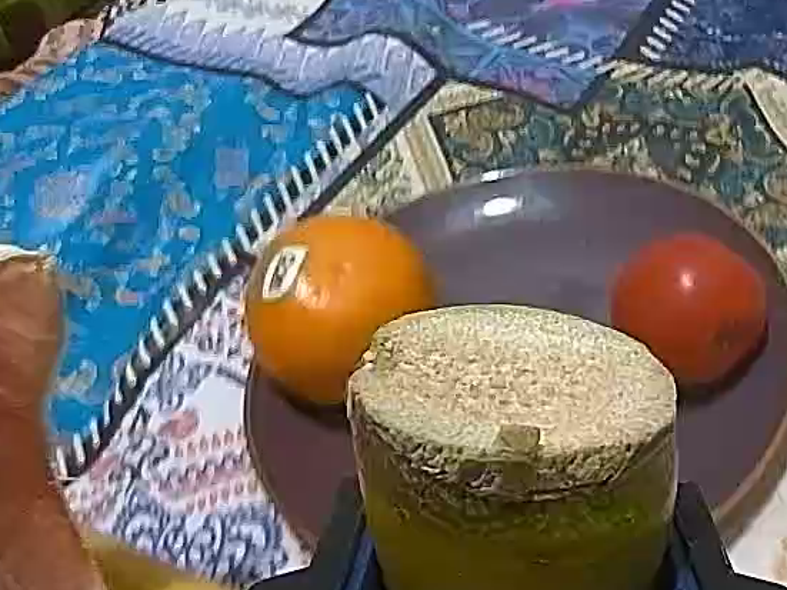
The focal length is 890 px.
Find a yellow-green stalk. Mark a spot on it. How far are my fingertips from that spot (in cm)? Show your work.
Where the fingertips would meet: pixel (519, 537), depth ≈ 12.9 cm
Yellow-green stalk: pixel (517, 565), depth ≈ 9.1 cm
Forward = object depth − fingertip depth = 9.1 − 12.9 = -3.8 cm
Right of the fingertips ≈ 0.0 cm
Down from the fingertips ≈ -0.8 cm
Distance = √(forward² + right² + down²) = √((-3.8)² + 0.0² + (-0.8)²) = 3.9 cm
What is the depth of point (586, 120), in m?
0.442
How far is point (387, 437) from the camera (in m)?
0.092
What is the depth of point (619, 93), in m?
0.454
